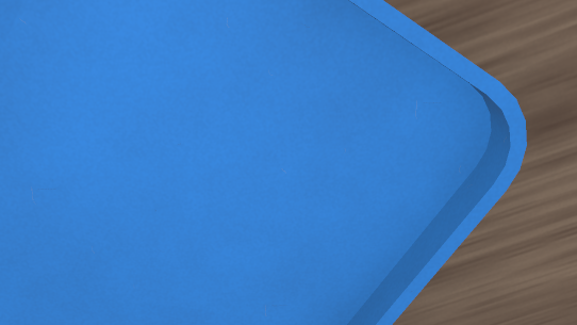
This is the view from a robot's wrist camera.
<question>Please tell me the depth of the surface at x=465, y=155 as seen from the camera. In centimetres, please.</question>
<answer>Approximately 12.1 centimetres</answer>
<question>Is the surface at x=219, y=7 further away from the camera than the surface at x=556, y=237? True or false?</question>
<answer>False</answer>
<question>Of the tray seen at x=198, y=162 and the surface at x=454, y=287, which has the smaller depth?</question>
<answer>The tray seen at x=198, y=162</answer>
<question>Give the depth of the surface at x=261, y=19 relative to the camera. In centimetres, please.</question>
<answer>Approximately 10.7 centimetres</answer>
